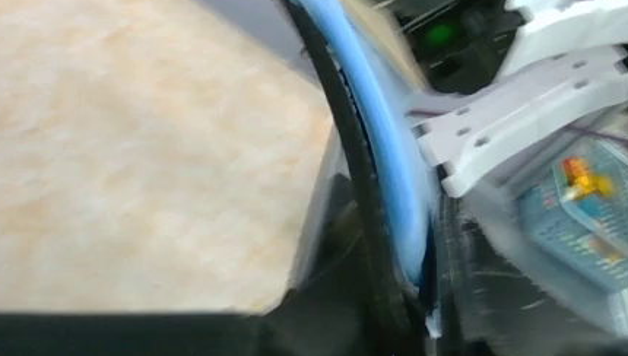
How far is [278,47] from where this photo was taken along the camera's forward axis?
2.850ft

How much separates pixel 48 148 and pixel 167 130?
0.372ft

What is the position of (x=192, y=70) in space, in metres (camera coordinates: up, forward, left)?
(0.116, 0.704, 0.128)

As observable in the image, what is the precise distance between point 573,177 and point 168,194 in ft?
2.39

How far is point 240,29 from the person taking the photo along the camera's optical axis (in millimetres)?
874

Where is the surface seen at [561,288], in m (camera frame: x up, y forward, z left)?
(-0.157, 0.858, -0.348)

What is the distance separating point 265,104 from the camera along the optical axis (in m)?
0.74

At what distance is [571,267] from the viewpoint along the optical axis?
905 mm

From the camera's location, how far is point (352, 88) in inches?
3.97

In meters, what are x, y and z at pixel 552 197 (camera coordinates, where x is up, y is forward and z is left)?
(-0.030, 0.882, -0.347)

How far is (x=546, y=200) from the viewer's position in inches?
34.85

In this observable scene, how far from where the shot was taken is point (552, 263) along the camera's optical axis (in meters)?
0.89

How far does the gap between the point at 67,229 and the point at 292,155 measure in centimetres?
26.6

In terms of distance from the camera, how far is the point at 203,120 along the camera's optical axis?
66.7 cm

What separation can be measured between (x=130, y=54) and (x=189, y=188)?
6.53 inches

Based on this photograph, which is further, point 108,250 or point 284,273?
point 284,273

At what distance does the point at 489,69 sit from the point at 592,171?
808mm

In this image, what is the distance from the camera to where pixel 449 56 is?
36.3 cm

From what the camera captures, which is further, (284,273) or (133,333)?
(284,273)

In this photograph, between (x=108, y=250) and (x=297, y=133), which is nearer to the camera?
(x=108, y=250)

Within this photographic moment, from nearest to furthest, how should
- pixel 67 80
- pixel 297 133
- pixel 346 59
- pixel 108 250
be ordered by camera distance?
pixel 346 59 < pixel 108 250 < pixel 67 80 < pixel 297 133

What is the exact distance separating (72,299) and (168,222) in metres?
0.11

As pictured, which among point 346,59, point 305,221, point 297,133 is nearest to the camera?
point 346,59
